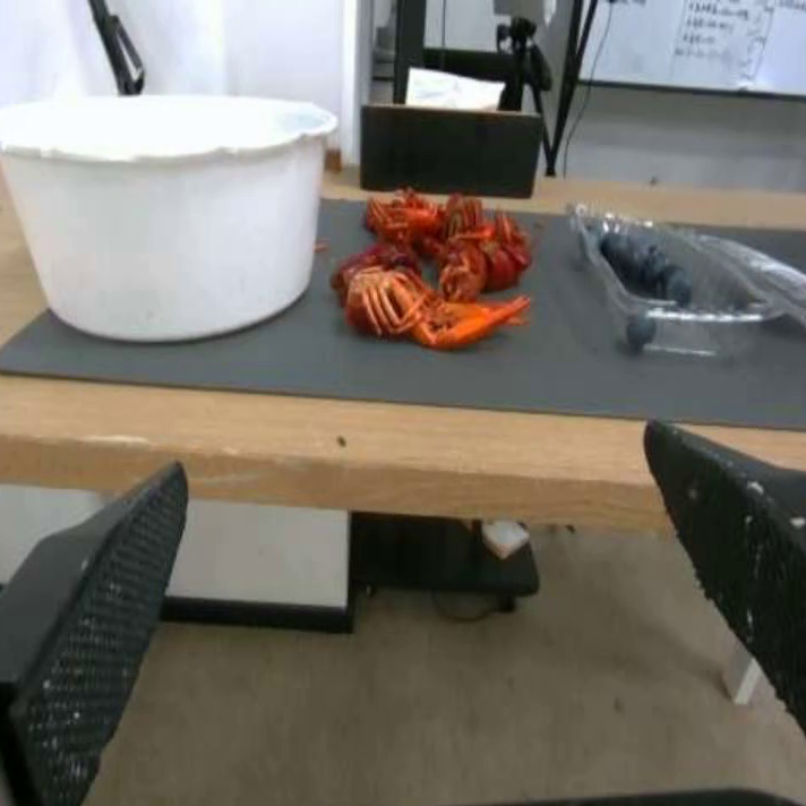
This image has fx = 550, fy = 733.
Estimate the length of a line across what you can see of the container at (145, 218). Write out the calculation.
True size ≈ 18.5 cm
Edges: (19, 218), (316, 218)
Size in the image = 316 - 19 = 297 px
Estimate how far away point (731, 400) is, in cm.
32.8
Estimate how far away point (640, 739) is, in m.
1.054
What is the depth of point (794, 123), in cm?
238.4
